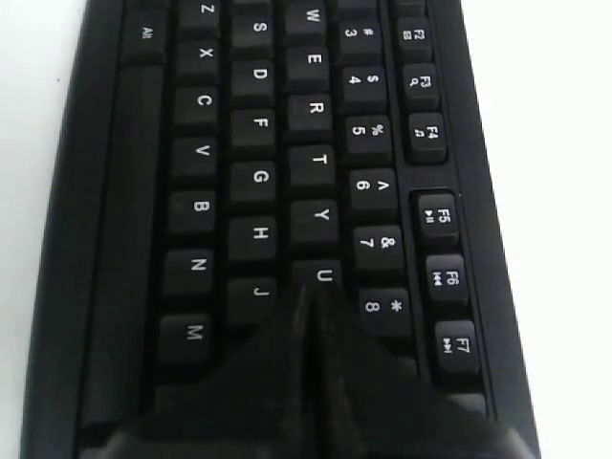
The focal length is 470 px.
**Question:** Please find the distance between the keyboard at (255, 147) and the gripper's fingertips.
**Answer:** The distance from the fingertips to the keyboard at (255, 147) is 2.6 in.

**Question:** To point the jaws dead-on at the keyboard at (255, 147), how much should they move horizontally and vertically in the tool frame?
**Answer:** Aligning the claw with the keyboard at (255, 147) in the gripper's own frame takes 0.7 in to the left and 1.5 in up.

